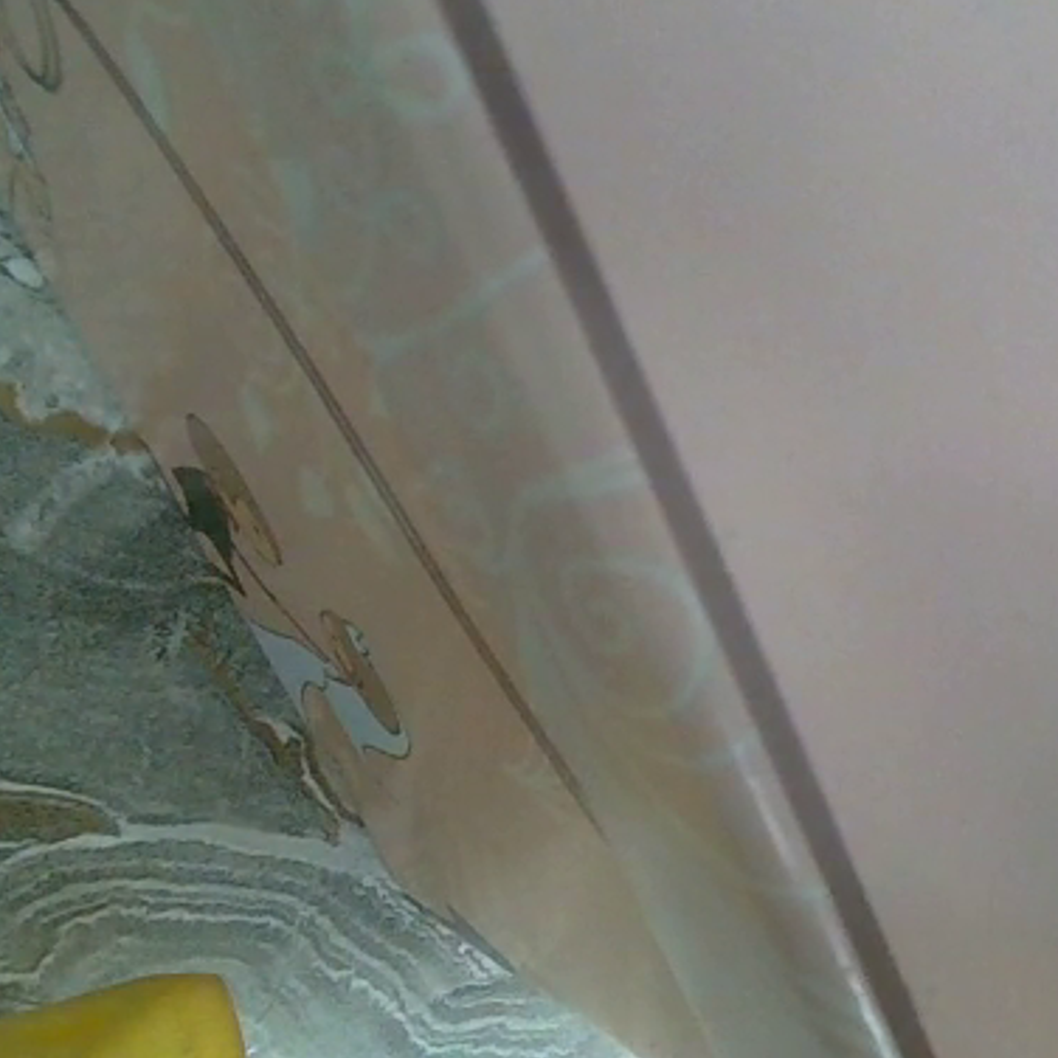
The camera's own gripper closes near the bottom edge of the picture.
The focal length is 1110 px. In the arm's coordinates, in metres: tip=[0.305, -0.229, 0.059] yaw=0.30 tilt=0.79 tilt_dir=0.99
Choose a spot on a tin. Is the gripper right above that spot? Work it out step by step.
Tin: at (1056, 502)
Where the gripper would land: (706, 1023)
Error right in the image ~ -0.009 m (as if seen from straight overhead; perspective puts the point's pixel right of the landing spot)
Error up in the image ~ 0.039 m
Image right, in the arm's axes = (cos(yaw), sin(yaw)) = (cos(0.30), sin(0.30)) = (0.955, 0.296)
Image up, in the arm's axes = (-sin(yaw), cos(yaw)) = (-0.296, 0.955)
Move = error right * image right + error up * image up = -0.009 * (0.955, 0.296) + 0.039 * (-0.296, 0.955) = (-0.020, 0.035) m
Goal = tip + move = (0.305, -0.229) + (-0.020, 0.035) = (0.285, -0.194) m
Length of the move = sqrt((-0.020)**2 + 0.035**2) = 0.040 m
Lined up (within 0.02 m)? 0.040 >= 0.02, so no
